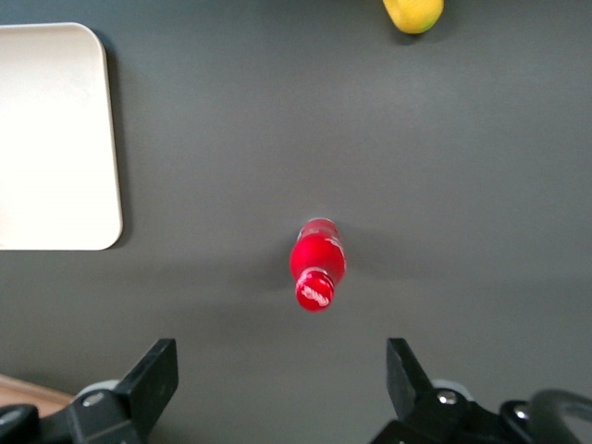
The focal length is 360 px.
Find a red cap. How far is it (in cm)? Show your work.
Pixel: (315, 289)
Edge pixels: (315, 268), (315, 311)
Span in pixels = 311 - 268 = 43 px
True span: about 3.0 cm
Depth = focal length * true span / span in pixels = 360 * 3.0 / 43 = 25.1 cm
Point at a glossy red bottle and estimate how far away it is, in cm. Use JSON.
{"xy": [317, 258], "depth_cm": 28.5}
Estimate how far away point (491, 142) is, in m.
0.402
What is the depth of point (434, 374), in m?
0.452
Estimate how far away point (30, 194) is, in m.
0.448
